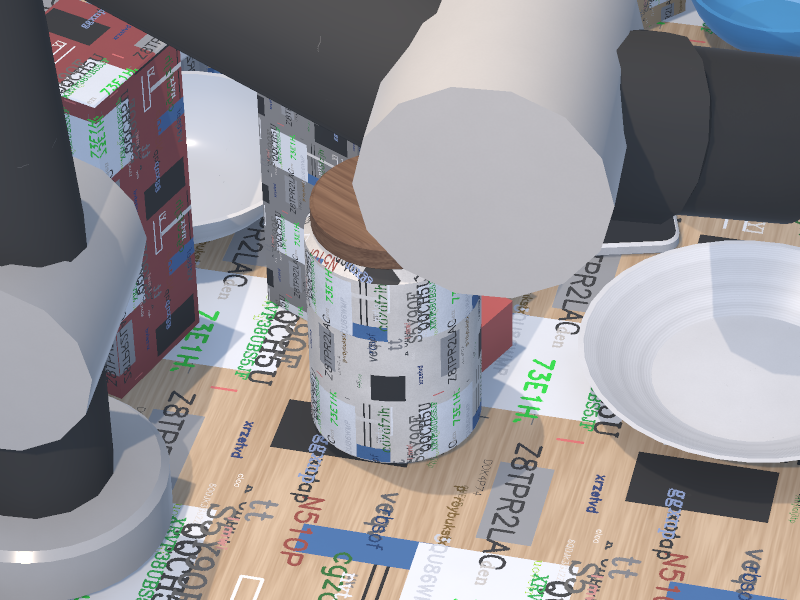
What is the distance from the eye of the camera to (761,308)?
5.662ft

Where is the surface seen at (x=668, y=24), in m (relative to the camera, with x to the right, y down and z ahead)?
(0.162, -0.167, 1.947)

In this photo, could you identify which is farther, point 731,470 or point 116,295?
point 731,470

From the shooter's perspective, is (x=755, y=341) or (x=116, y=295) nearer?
(x=116, y=295)

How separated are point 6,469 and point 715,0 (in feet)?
1.997

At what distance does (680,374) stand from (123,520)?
315 mm

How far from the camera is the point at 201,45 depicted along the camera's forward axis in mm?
1277

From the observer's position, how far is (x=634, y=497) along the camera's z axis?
1620mm

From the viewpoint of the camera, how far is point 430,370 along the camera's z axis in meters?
1.600

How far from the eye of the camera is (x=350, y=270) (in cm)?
156.6

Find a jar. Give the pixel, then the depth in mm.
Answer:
(383,340), 1584 mm

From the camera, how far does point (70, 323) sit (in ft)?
4.811

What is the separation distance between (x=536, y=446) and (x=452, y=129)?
484 millimetres

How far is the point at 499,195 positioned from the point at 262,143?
19.17 inches

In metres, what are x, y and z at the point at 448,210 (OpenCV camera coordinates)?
(0.018, -0.034, 1.215)

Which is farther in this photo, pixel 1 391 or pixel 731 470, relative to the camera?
pixel 731 470

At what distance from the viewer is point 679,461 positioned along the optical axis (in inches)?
64.60

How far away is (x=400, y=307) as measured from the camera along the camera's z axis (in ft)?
5.152
